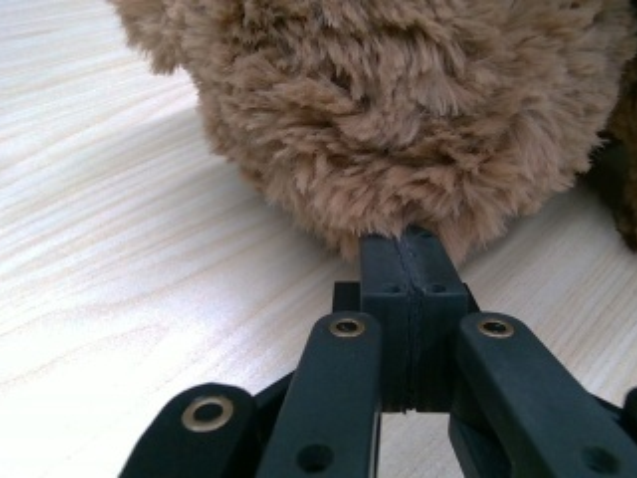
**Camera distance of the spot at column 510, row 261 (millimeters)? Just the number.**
157

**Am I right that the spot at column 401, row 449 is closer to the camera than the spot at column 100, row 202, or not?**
Yes

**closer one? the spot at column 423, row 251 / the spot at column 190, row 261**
spot at column 423, row 251

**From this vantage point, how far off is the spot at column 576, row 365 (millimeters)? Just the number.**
128

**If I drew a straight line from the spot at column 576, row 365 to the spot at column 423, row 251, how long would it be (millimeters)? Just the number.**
76

